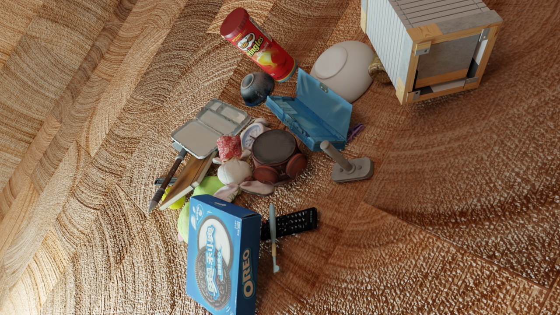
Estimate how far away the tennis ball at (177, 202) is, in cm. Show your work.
Endpoints: (164, 192), (183, 205)
True size ≈ 6.6 cm
Size in pixels = sqrt((183 - 164)^2 + (205 - 192)^2) = 23 px
Focal length ≈ 400 px
Distance from the camera = focal length * true size / size in pixels = 400 * 6.6 / 23 = 114.8 cm
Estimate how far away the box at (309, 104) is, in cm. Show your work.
Endpoints: (267, 96), (344, 147)
True size ≈ 20.7 cm
Size in pixels = sqrt((344 - 267)^2 + (147 - 96)^2) = 92 px
Distance from the camera = focal length * true size / size in pixels = 400 * 20.7 / 92 = 90.0 cm
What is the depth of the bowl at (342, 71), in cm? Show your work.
Endpoints: (323, 51), (370, 85)
True size ≈ 13.4 cm
Size in pixels = sqrt((370 - 323)^2 + (85 - 51)^2) = 58 px
Distance from the camera = focal length * true size / size in pixels = 400 * 13.4 / 58 = 92.4 cm
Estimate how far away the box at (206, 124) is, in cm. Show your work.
Endpoints: (178, 150), (231, 105)
True size ≈ 19.7 cm
Size in pixels = sqrt((231 - 178)^2 + (150 - 105)^2) = 70 px
Distance from the camera = focal length * true size / size in pixels = 400 * 19.7 / 70 = 112.6 cm
